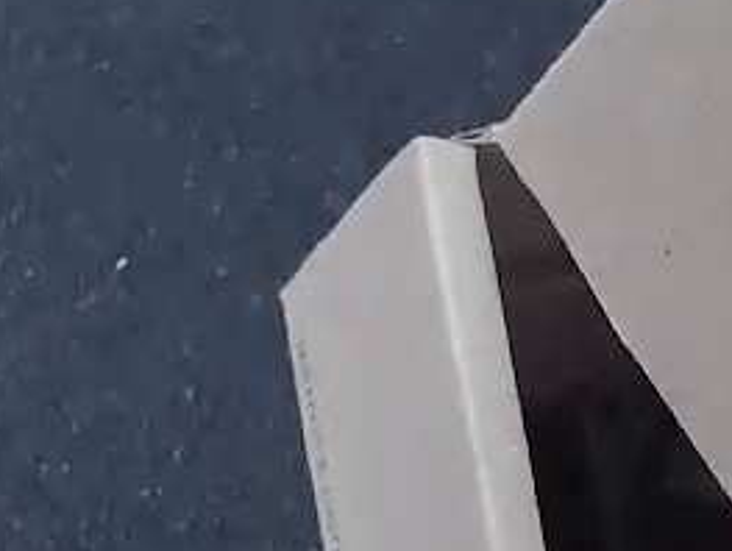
Q1. Compute the depth of the surface at (187, 143) in camera coordinates. (in inches)
A1. about 9.5 inches

Q2. How far off is the surface at (96, 262) from whoever took this picture? (in inches)
A2. about 9.2 inches

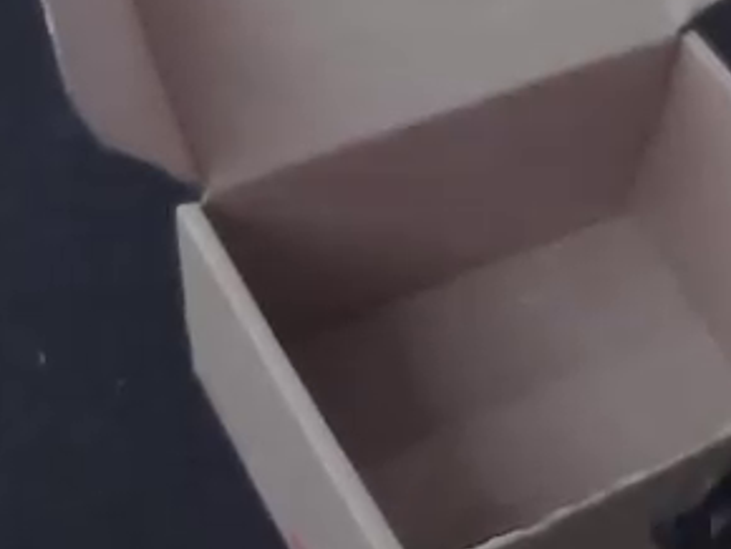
Q3. Compute the depth of the surface at (281, 71) in camera coordinates. (in inches)
A3. about 15.1 inches

Q4. How far off is the surface at (1, 515) from whoever took this picture? (in inches)
A4. about 16.3 inches

